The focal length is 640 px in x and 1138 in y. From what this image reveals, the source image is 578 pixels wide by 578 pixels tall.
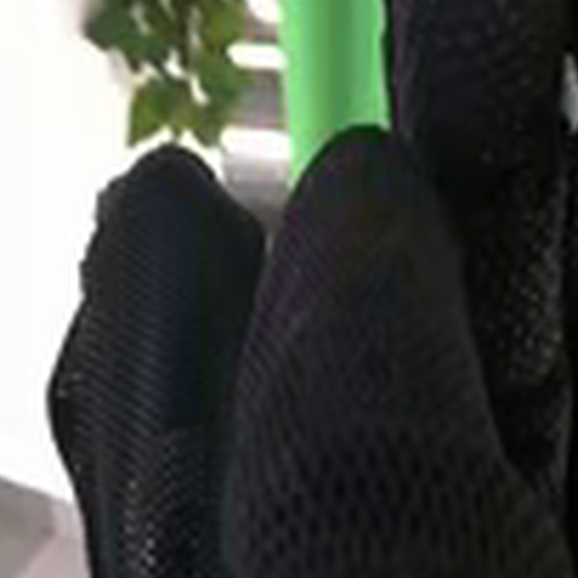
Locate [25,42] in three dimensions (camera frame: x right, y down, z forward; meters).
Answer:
(-1.113, -0.605, 2.944)

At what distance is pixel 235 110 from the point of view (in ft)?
10.422

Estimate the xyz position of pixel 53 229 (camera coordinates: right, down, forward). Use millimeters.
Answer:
(-1032, -158, 3086)

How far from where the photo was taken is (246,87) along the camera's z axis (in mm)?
3146

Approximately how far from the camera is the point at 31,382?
3290 millimetres

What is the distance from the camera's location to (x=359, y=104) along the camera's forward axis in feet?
4.465

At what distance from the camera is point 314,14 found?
132.3 centimetres

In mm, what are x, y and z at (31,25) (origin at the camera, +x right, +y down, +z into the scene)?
(-1081, -641, 2916)

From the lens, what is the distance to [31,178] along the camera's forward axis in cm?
306.7

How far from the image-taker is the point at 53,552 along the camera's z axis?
10.916ft

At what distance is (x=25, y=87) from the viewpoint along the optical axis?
298.8 centimetres

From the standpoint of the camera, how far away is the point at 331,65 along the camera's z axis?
4.390ft
